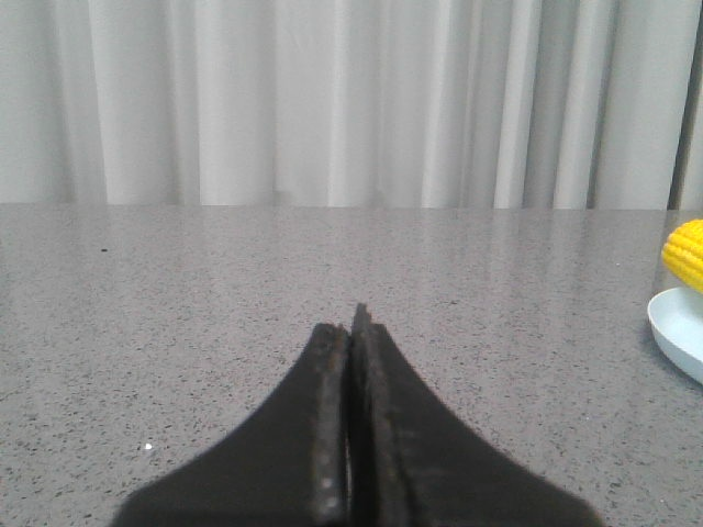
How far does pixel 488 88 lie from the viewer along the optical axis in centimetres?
73.5

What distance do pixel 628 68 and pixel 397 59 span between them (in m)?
0.32

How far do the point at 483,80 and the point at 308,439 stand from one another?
0.73 meters

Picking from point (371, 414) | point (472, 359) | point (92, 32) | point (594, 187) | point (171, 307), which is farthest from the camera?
point (594, 187)

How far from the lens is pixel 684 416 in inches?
11.42

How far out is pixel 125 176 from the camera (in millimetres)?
740

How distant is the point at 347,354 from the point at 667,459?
224mm

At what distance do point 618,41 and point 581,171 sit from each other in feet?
0.59

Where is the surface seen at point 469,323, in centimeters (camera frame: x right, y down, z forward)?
(8.6, 6.2, 39.8)

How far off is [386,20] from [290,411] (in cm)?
70.1

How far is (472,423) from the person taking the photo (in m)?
0.28

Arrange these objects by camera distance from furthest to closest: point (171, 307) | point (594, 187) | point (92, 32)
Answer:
point (594, 187), point (92, 32), point (171, 307)

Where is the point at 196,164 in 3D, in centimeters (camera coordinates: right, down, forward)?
(-21.8, -10.5, 75.4)

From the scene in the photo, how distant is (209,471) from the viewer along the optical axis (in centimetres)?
6.3

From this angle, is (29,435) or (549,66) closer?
(29,435)

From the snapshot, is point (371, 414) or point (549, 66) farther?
point (549, 66)

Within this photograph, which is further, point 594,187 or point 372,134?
point 594,187

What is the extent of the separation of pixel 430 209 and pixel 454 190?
0.04m

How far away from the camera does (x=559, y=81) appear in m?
0.74

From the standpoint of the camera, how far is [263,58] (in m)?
0.71

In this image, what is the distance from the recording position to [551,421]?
0.29 metres

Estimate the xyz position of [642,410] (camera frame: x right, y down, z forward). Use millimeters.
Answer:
(157, 93, 295)

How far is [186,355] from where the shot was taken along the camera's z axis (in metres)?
0.35
